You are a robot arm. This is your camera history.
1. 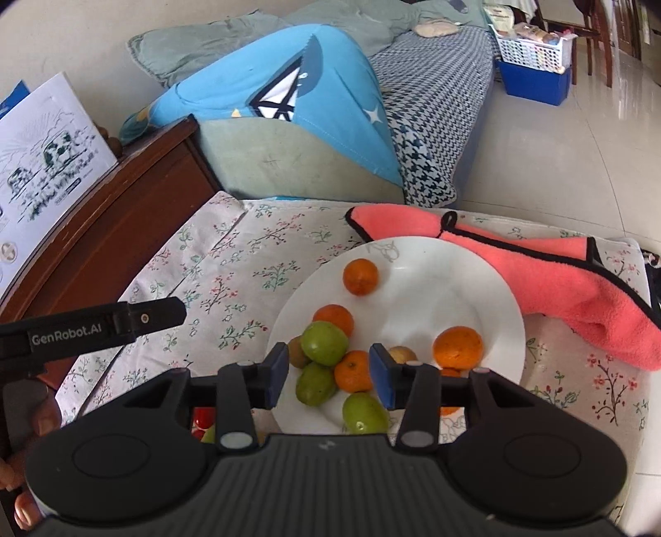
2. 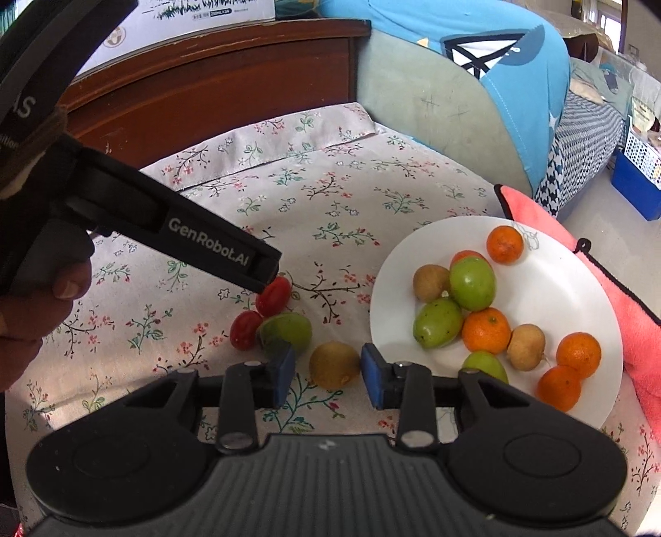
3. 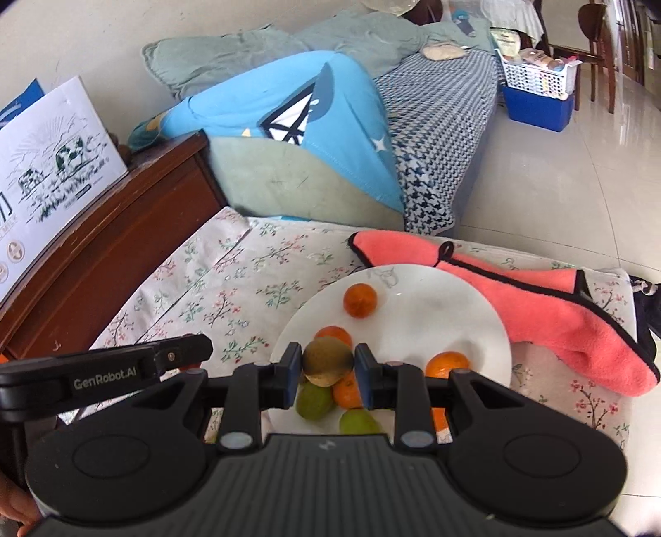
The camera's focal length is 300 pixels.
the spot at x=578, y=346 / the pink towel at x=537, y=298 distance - 5.5 centimeters
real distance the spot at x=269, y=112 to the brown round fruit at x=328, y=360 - 33.1 centimeters
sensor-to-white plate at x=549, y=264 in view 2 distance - 20.9 centimeters
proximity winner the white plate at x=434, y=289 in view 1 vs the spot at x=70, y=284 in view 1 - the white plate at x=434, y=289 in view 1
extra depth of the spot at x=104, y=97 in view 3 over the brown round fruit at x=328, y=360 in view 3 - 38.0 centimeters
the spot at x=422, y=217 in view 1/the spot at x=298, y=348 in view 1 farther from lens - the spot at x=422, y=217 in view 1
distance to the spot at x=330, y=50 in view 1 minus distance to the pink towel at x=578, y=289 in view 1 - 9.4 centimeters
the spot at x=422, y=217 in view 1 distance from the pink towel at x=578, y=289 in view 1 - 16.4 centimeters
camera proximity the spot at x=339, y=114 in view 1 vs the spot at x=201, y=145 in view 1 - the spot at x=339, y=114 in view 1
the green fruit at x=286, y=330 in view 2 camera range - 17.5 centimeters
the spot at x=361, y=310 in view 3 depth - 26.8 centimeters
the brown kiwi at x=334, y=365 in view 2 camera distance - 16.2 centimeters
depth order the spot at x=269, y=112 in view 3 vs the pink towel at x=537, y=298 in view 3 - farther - the spot at x=269, y=112 in view 3
